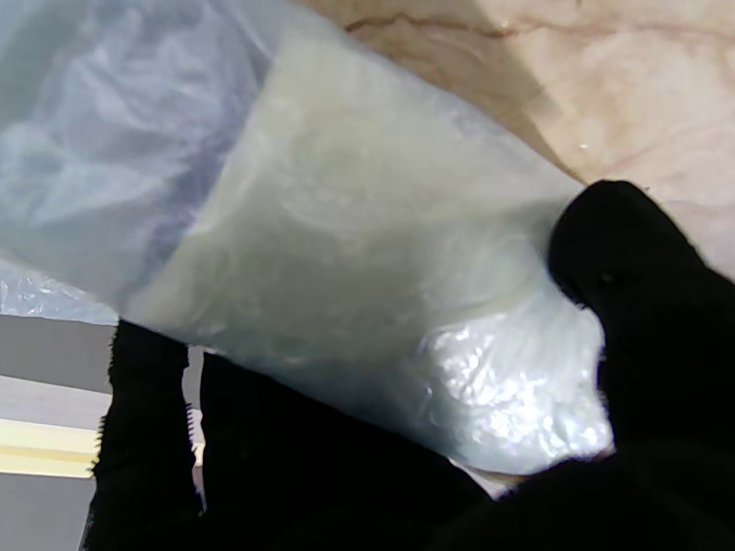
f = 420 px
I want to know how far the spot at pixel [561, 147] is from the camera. Looks like 12.3 centimeters.
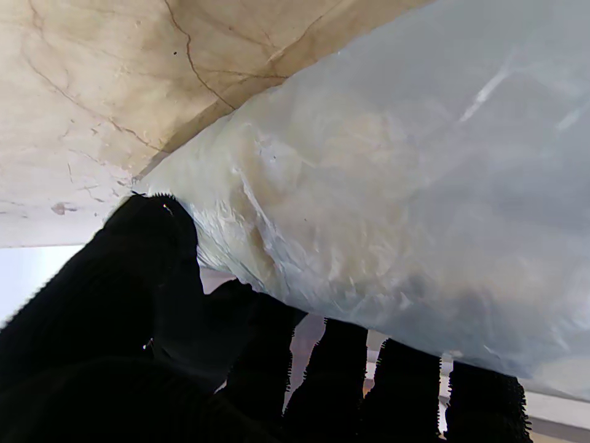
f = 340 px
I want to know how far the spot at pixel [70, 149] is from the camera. Looks like 20.6 centimeters.
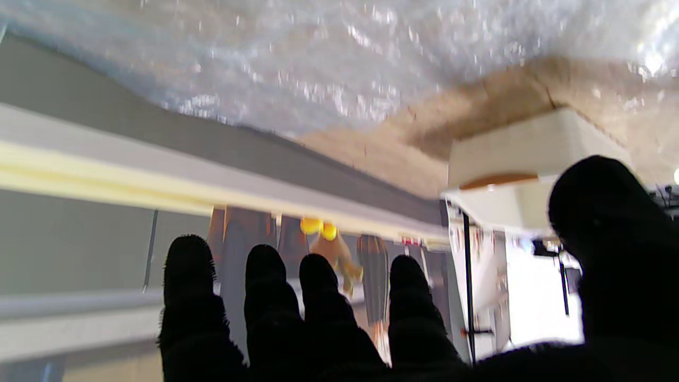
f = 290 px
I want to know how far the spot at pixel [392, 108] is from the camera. Looks like 36.7 centimeters.
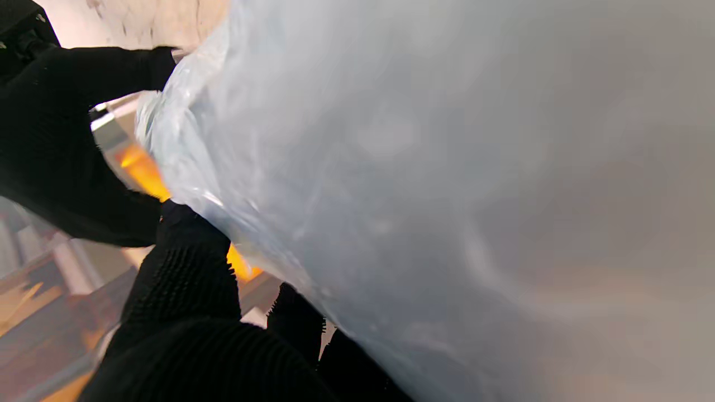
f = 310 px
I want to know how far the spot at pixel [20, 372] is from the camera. Looks like 45.0 centimeters.
